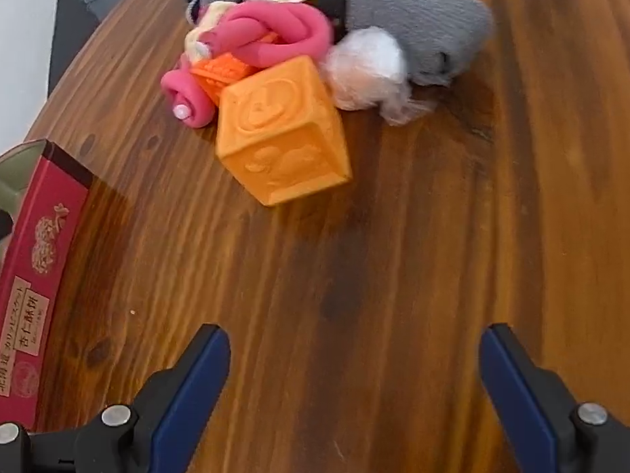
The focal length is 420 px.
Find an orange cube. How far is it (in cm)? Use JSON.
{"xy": [280, 126], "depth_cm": 19.6}
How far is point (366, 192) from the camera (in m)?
0.226
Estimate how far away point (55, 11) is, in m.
1.302
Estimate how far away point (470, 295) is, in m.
0.183
